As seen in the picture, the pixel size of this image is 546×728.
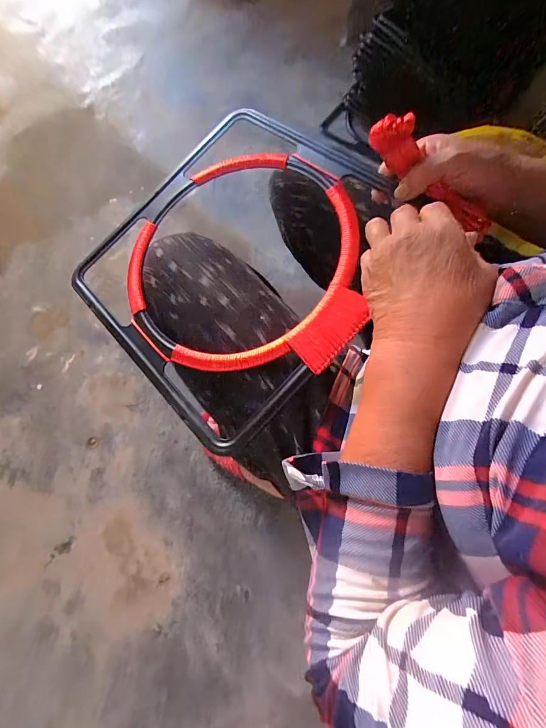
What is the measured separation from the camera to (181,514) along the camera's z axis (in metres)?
0.689

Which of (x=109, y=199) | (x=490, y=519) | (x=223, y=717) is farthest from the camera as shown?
(x=109, y=199)

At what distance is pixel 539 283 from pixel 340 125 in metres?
0.949

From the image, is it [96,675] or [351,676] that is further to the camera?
[96,675]

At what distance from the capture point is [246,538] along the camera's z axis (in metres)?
0.675

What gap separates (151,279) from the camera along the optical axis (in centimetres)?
40.7

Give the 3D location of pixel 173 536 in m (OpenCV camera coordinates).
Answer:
(-0.187, 0.325, 0.676)

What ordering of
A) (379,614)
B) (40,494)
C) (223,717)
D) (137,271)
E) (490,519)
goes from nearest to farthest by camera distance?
(490,519) < (379,614) < (137,271) < (223,717) < (40,494)

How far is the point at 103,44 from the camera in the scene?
1196mm

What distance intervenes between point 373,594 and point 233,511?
51.3cm

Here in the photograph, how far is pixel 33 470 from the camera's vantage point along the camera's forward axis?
2.309ft

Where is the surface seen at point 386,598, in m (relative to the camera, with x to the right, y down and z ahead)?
(0.068, 0.139, 0.215)

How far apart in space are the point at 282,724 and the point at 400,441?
26.01 inches

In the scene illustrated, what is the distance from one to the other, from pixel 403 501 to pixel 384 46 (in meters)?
1.072

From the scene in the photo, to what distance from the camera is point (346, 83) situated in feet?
3.324

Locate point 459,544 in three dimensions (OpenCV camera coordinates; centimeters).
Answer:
(11.1, 10.7, 21.4)

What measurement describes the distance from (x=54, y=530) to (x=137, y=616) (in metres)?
0.220

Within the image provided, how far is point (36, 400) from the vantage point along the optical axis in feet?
2.450

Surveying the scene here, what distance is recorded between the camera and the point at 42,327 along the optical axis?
79.2 cm

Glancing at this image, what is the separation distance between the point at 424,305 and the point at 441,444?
9.1 centimetres

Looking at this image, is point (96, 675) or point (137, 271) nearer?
point (137, 271)

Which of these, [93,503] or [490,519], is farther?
[93,503]

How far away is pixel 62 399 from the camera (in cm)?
75.4
